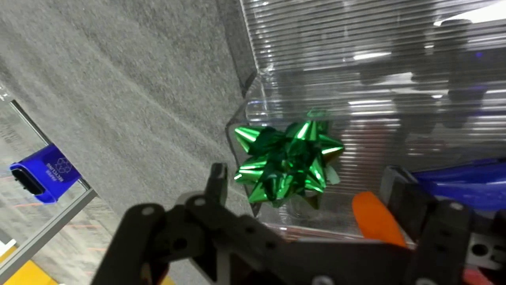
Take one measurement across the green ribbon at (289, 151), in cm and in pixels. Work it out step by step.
True size ≈ 4.2 cm
Edges: (289, 125), (289, 197)
Size in the image = 197 - 125 = 72 px
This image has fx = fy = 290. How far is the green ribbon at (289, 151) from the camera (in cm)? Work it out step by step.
Depth = focal length * true size / size in the image = 290 * 4.2 / 72 = 16.9 cm
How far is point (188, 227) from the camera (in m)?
0.111
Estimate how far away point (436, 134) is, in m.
0.168
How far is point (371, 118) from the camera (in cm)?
17.8
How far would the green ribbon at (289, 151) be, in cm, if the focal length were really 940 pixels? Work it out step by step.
Depth = focal length * true size / size in the image = 940 * 4.2 / 72 = 54.8 cm
